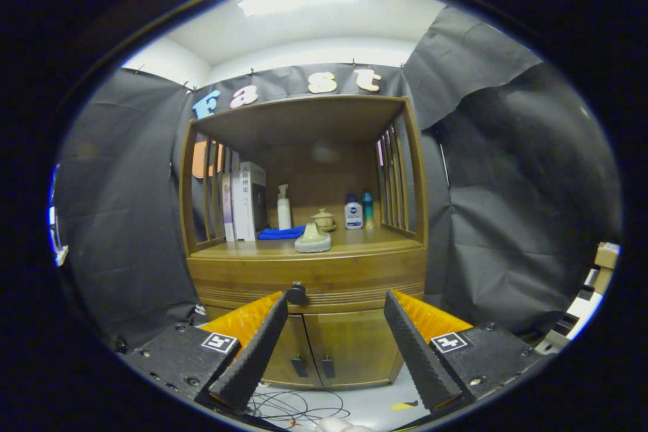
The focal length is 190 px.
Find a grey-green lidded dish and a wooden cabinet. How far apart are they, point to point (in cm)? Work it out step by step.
Grey-green lidded dish: pixel (313, 240), depth ≈ 38.4 cm
Wooden cabinet: pixel (306, 282), depth ≈ 36.5 cm
Difference across the image ≈ 9.7 cm
Depth difference = 38.4 − 36.5 = 1.9 cm
Distance = √(difference across the image² + depth difference²) = √(9.7² + 1.9²) = 9.9 cm
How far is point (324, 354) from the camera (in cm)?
38.8
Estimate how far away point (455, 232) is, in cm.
84.9
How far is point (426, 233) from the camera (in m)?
0.366
